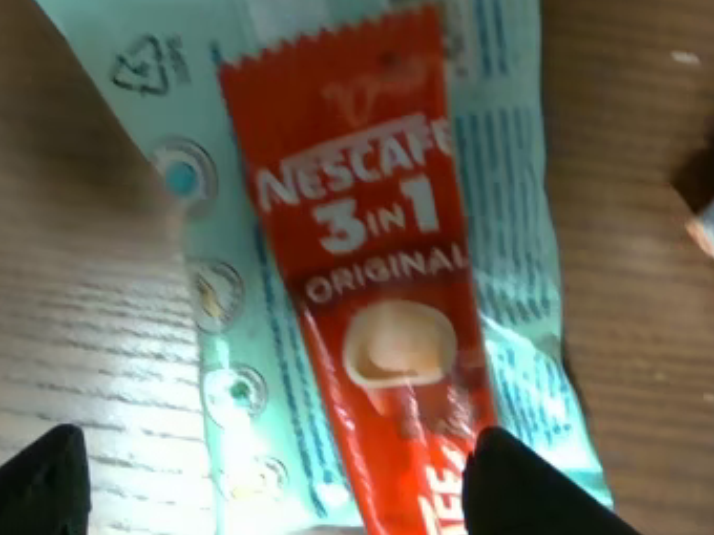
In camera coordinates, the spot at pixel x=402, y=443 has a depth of 0.122 m.
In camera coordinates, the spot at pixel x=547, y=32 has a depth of 0.132 m.
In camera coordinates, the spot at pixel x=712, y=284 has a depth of 0.156 m.
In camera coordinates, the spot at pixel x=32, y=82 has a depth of 0.118 m.
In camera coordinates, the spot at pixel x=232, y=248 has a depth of 0.113 m.
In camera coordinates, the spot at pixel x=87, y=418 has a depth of 0.140 m.
